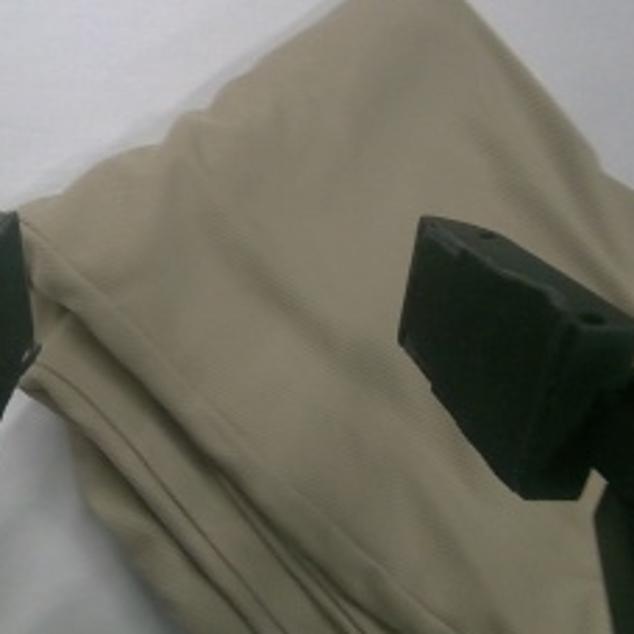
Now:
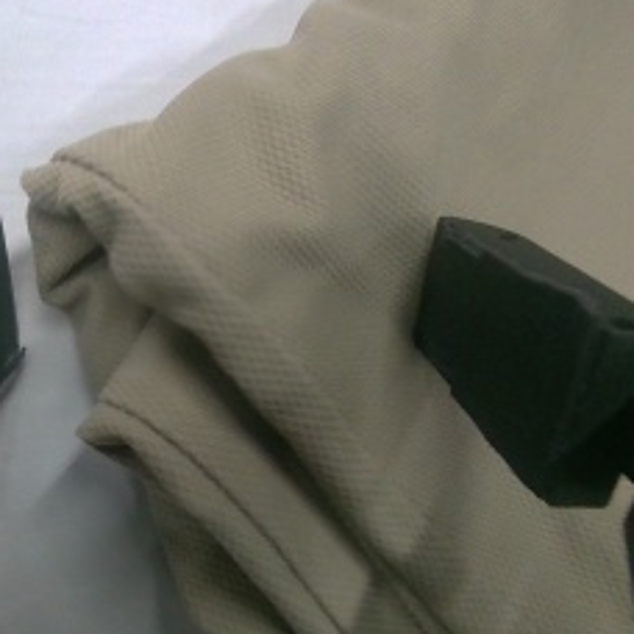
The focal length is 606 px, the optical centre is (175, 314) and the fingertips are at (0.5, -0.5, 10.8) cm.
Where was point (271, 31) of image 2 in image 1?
[159, 132]
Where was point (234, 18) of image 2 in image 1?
[134, 123]
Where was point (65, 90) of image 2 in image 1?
[21, 175]
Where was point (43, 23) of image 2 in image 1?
[7, 132]
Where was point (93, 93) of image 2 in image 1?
[40, 176]
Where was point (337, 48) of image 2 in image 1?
[185, 141]
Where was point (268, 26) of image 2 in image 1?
[153, 129]
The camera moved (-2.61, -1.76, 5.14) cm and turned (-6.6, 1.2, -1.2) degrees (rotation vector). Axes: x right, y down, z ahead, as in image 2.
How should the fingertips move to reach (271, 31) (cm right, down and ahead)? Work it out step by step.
Match in image 1: (159, 132)
Lens distortion: small
Corrected for the turn = (159, 132) rotated by (6.6, -1.2, 1.2) degrees = (150, 52)
Parallax in x = 150 - 271 = -121 px
Pixels from centre = 150 - 175 = -25 px
Depth = (focal length × move right - pixels from centre × move ahead) / parallax = (606 × (-2.61) - (-25) × 5.14) / (-121) = (-1581.66 - (-128.5)) / (-121) = -1453.16 / (-121) = 12.0 cm
Right of the camera = (x - centre x) × depth / focal length = (271 - 175) × 12.0 / 606 = 1.9 cm
Down from the camera = (y - centre y) × depth / focal length = (31 - 314) × 12.0 / 606 = -5.6 cm
From the fingertips = (right, down, depth) - fingertips = (1.9, -5.6, 12.0) - (0.5, -0.5, 10.8) = (1.4, -5.1, 1.2) cm
If I closed now, would that point be between the fingertips? no
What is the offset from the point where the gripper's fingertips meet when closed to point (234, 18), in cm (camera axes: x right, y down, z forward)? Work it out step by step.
Match in image 1: (134, 123)
Lens distortion: small
Corrected for the turn = (134, 123) rotated by (6.6, -1.2, 1.2) degrees = (124, 42)
Parallax in x = 124 - 234 = -110 px
Pixels from centre = 124 - 175 = -51 px
Depth = (focal length × move right - pixels from centre × move ahead) / parallax = (606 × (-2.61) - (-51) × 5.14) / (-110) = (-1581.66 - (-262.14)) / (-110) = -1319.52 / (-110) = 12.0 cm
Right of the camera = (x - centre x) × depth / focal length = (234 - 175) × 12.0 / 606 = 1.2 cm
Down from the camera = (y - centre y) × depth / focal length = (18 - 314) × 12.0 / 606 = -5.9 cm
From the fingertips = (right, down, depth) - fingertips = (1.2, -5.9, 12.0) - (0.5, -0.5, 10.8) = (0.7, -5.4, 1.2) cm
If I closed now, would that point be between the fingertips? no
